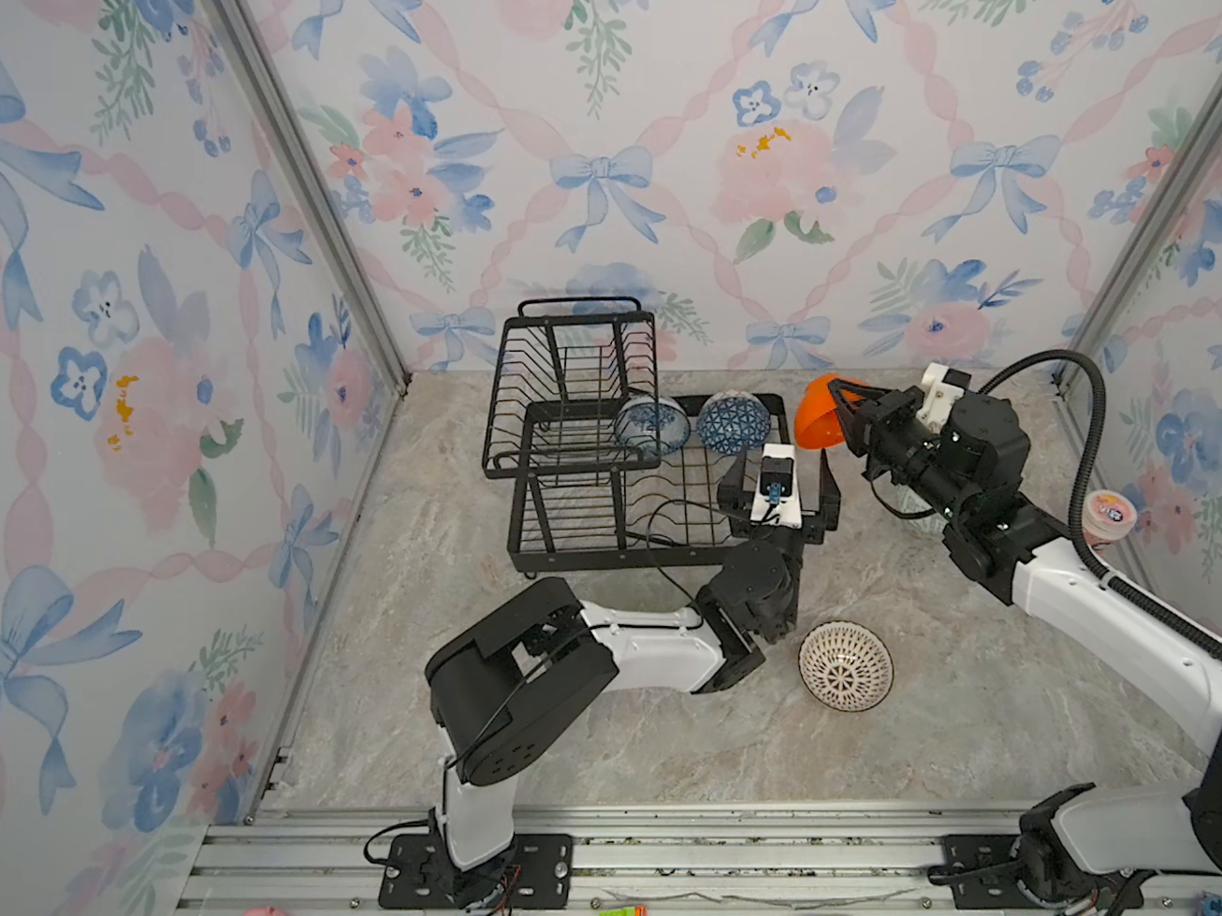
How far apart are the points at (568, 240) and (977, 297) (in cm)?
66.0
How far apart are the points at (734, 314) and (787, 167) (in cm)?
26.5
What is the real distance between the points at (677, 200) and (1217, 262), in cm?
72.6
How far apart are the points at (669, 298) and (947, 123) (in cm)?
47.0
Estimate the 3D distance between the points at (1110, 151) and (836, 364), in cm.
50.2
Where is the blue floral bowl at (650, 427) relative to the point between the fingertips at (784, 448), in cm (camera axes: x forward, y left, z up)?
32.4, 17.1, 3.5
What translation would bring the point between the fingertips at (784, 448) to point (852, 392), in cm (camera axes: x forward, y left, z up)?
-3.2, -7.0, 6.1
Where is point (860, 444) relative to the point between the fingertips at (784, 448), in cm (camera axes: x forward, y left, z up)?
-7.6, -6.8, 0.4
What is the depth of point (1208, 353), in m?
0.93
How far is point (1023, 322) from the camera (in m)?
1.17
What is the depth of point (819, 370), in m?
1.25
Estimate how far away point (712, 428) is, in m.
1.11
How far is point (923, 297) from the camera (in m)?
1.14
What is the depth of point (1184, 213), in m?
0.97
